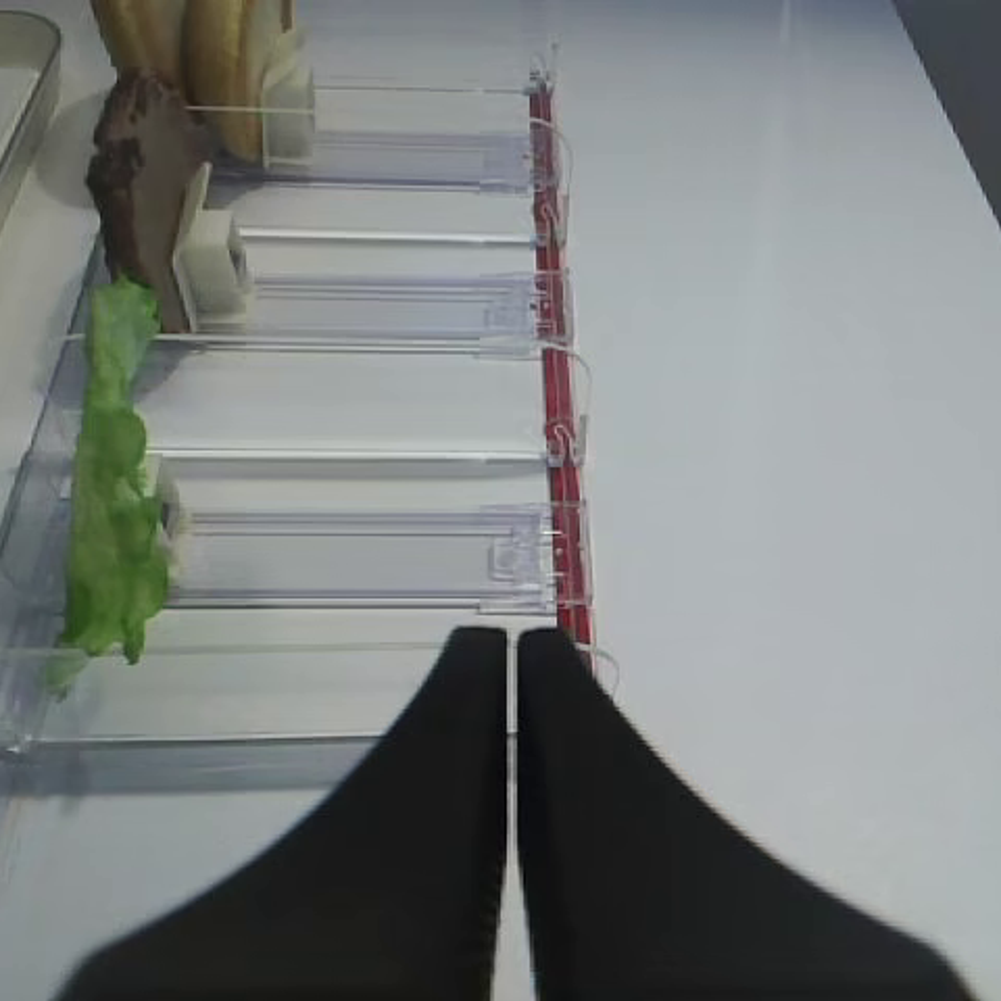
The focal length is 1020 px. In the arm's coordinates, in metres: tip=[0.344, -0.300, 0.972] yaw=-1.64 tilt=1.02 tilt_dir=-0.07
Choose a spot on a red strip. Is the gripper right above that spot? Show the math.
Red strip: pixel (559, 436)
Going straight down, the gripper lands at: (509, 975)
Gap right in the image ≈ 0.018 m
Gap up in the image ≈ 0.181 m
Image right, in the arm's axes = (cos(yaw), sin(yaw)) = (cos(-1.64), sin(-1.64)) = (-0.069, -0.998)
Image up, in the arm's axes = (-sin(yaw), cos(yaw)) = (0.998, -0.069)
Move = gap right × image right + gap up × image up = 0.018 × (-0.069, -0.998) + 0.181 × (0.998, -0.069) = (0.179, -0.030) m
New position = tip + move = (0.344, -0.300) + (0.179, -0.030) = (0.523, -0.330) m
Distance to move = √(0.179² + (-0.030)²) = 0.181 m
Lined up (within 0.02 m)? 0.181 ≥ 0.02, so no
